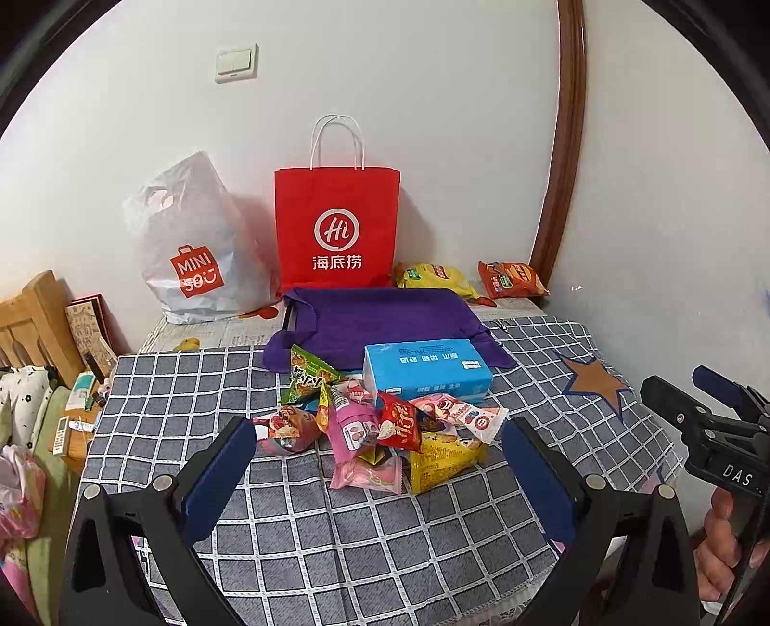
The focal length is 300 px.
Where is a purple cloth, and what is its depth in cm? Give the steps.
Location: (380, 318)
Opposite edges: (281, 330), (487, 328)
Apparent span = sqrt((487 - 281)^2 + (330 - 328)^2) = 206 px
True span: about 34.8 cm
Depth = focal length * true span / apparent span = 300 * 34.8 / 206 = 50.7 cm
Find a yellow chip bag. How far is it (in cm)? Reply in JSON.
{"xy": [433, 277], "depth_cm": 64.7}
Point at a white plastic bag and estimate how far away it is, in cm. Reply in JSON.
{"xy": [193, 251], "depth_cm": 42.9}
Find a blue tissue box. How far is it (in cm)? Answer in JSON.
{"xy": [426, 369], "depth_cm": 36.1}
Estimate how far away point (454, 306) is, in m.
0.585
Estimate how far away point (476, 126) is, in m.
0.528
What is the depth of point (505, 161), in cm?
59.0
